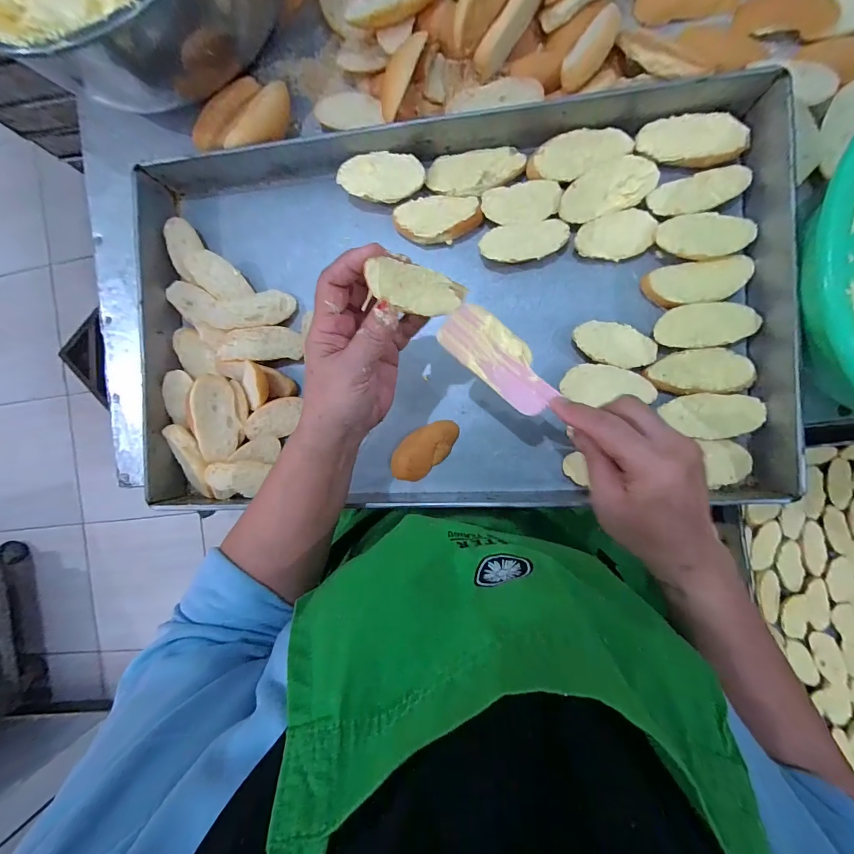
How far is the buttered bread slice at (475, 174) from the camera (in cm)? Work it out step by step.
Endpoints: (425, 181), (525, 164)
Real size: about 10.2 cm
Size in the image = sqrt((525 - 425)^2 + (181 - 164)^2) = 101 px
Focal length: about 380 px
Depth = focal length * real size / size in the image = 380 * 10.2 / 101 = 38.4 cm
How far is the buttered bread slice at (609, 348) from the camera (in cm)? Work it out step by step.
Endpoints: (572, 334), (657, 355)
Real size: about 8.6 cm
Size in the image = sqrt((657 - 572)^2 + (355 - 334)^2) = 88 px
Depth = focal length * real size / size in the image = 380 * 8.6 / 88 = 37.1 cm
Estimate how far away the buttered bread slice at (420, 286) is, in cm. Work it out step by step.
Endpoints: (363, 267), (462, 303)
Real size: about 7.2 cm
Size in the image = sqrt((462 - 363)^2 + (303 - 267)^2) = 105 px
Depth = focal length * real size / size in the image = 380 * 7.2 / 105 = 26.1 cm
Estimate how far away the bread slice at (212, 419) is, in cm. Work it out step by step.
Endpoints: (203, 375), (225, 461)
Real size: about 9.4 cm
Size in the image = sqrt((225 - 203)^2 + (461 - 375)^2) = 89 px
Depth = focal length * real size / size in the image = 380 * 9.4 / 89 = 40.1 cm
